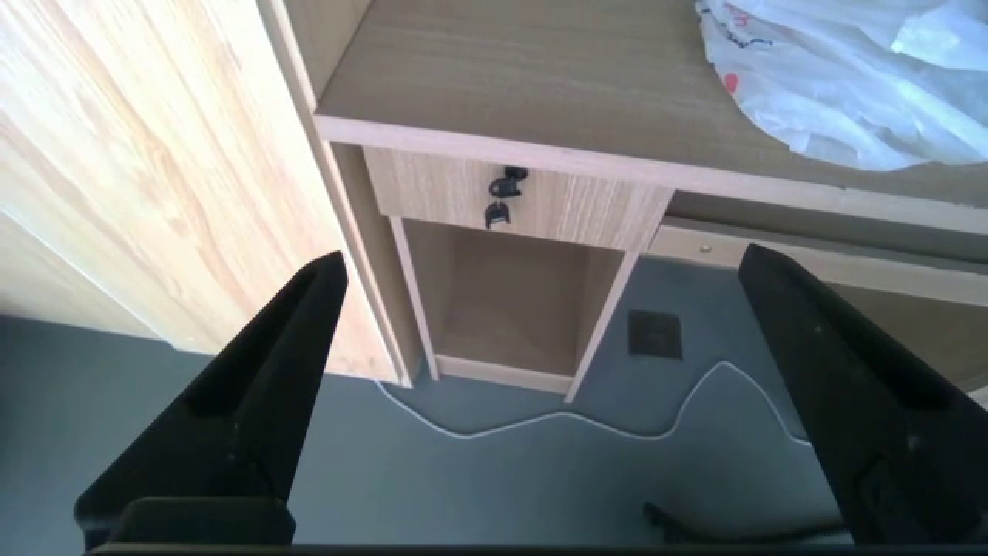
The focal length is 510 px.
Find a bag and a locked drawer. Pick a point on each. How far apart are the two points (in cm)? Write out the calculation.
Bag: at (856, 76), depth ≈ 39.0 cm
Locked drawer: at (578, 209), depth ≈ 49.3 cm
Difference in the image plane ≈ 21.9 cm
Depth difference = 49.3 - 39.0 = 10.3 cm
Total distance = √(difference in the image plane² + depth difference²) = √(21.9² + 10.3²) = 24.2 cm
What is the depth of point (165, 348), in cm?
108.6
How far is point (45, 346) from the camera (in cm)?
107.6
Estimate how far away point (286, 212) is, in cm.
53.4
